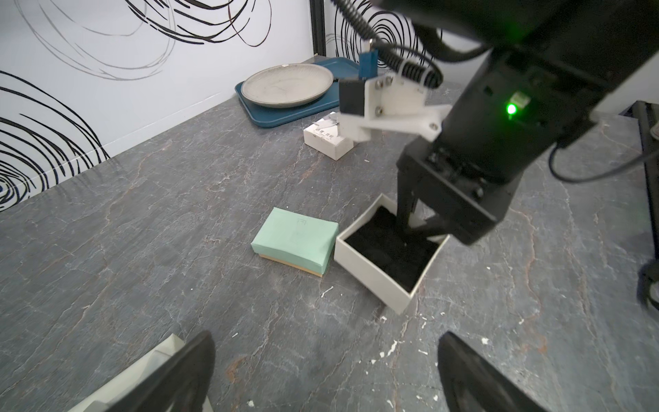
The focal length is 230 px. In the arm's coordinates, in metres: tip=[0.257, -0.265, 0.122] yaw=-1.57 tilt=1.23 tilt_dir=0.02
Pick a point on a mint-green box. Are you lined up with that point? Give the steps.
Mint-green box: at (296, 242)
Spot straight below the gripper: (337, 387)
Gap right in the image ≈ -0.037 m
Gap up in the image ≈ 0.111 m
Image right, in the arm's axes = (cos(yaw), sin(yaw)) = (cos(-1.57), sin(-1.57)) = (0.001, -1.000)
Image up, in the arm's axes = (-sin(yaw), cos(yaw)) = (1.000, 0.001)
Move = gap right × image right + gap up × image up = -0.037 × (0.001, -1.000) + 0.111 × (1.000, 0.001) = (0.111, 0.037) m
Goal = tip + move = (0.257, -0.265) + (0.111, 0.037) = (0.368, -0.228) m
Length of the move = √(0.111² + 0.037²) = 0.117 m
Lined up (within 0.02 m)? 0.117 ≥ 0.02, so no
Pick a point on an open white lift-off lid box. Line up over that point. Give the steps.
Open white lift-off lid box: at (371, 280)
Spot straight below the gripper: (337, 387)
Gap right in the image ≈ 0.033 m
Gap up in the image ≈ 0.064 m
Image right, in the arm's axes = (cos(yaw), sin(yaw)) = (cos(-1.57), sin(-1.57)) = (0.001, -1.000)
Image up, in the arm's axes = (-sin(yaw), cos(yaw)) = (1.000, 0.001)
Move = gap right × image right + gap up × image up = 0.033 × (0.001, -1.000) + 0.064 × (1.000, 0.001) = (0.064, -0.033) m
Goal = tip + move = (0.257, -0.265) + (0.064, -0.033) = (0.321, -0.298) m
Length of the move = √(0.064² + (-0.033)²) = 0.072 m
Lined up before the move (within 0.02 m)? 0.072 ≥ 0.02, so no
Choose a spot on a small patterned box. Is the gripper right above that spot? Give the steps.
Small patterned box: at (326, 137)
Spot straight below the gripper: (337, 387)
Gap right in the image ≈ -0.005 m
Gap up in the image ≈ 0.298 m
Image right, in the arm's axes = (cos(yaw), sin(yaw)) = (cos(-1.57), sin(-1.57)) = (0.001, -1.000)
Image up, in the arm's axes = (-sin(yaw), cos(yaw)) = (1.000, 0.001)
Move = gap right × image right + gap up × image up = -0.005 × (0.001, -1.000) + 0.298 × (1.000, 0.001) = (0.298, 0.005) m
Goal = tip + move = (0.257, -0.265) + (0.298, 0.005) = (0.555, -0.260) m
Length of the move = √(0.298² + 0.005²) = 0.298 m
Lined up (within 0.02 m)? 0.298 ≥ 0.02, so no
